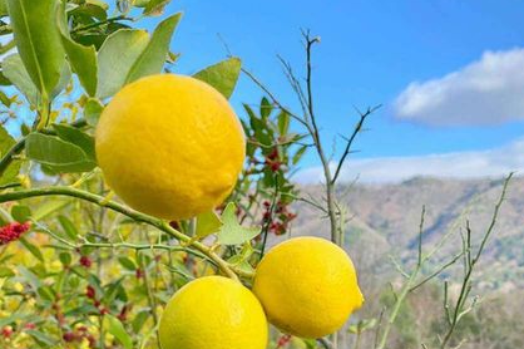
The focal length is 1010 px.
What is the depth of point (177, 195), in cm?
51.1
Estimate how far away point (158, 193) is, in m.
0.506
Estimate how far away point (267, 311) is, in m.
0.627
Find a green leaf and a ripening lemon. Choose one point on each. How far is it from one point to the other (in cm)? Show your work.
Green leaf: pixel (78, 54), depth ~ 51.1 cm
Ripening lemon: pixel (169, 146), depth ~ 50.2 cm
Difference in the image plane ~ 6.7 cm
Depth difference = 51.1 - 50.2 = 0.9 cm
Distance = sqrt(difference in the image plane**2 + depth difference**2) = sqrt(6.7**2 + 0.9**2) = 6.8 cm
